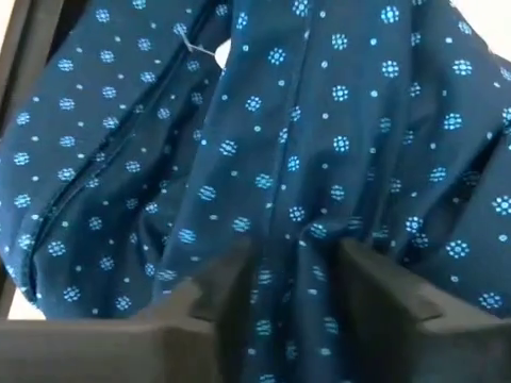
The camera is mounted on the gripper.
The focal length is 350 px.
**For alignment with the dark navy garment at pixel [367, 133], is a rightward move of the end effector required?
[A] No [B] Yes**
B

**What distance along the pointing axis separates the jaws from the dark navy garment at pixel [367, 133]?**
0.7 centimetres

